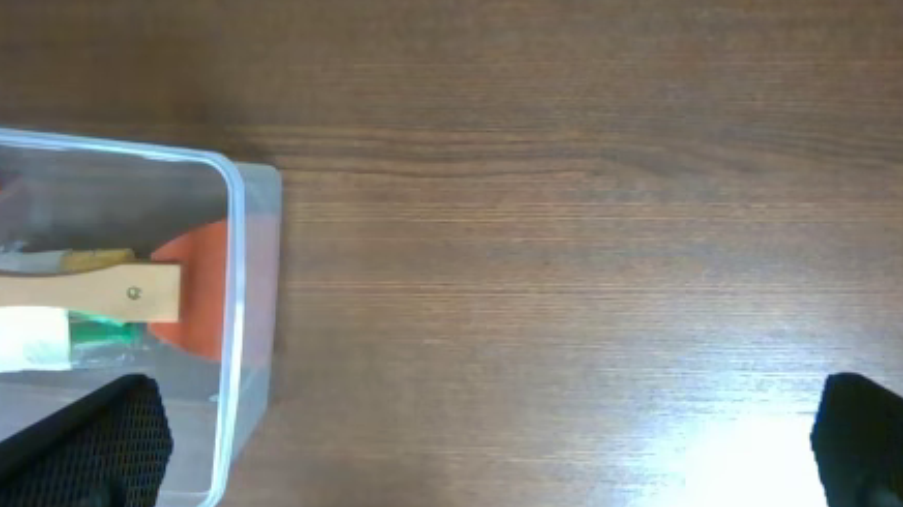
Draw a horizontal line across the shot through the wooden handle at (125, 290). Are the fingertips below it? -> yes
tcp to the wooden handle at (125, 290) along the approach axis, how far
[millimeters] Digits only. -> 247
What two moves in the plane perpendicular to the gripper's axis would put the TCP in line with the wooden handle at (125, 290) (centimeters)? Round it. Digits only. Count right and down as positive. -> (-21, 16)
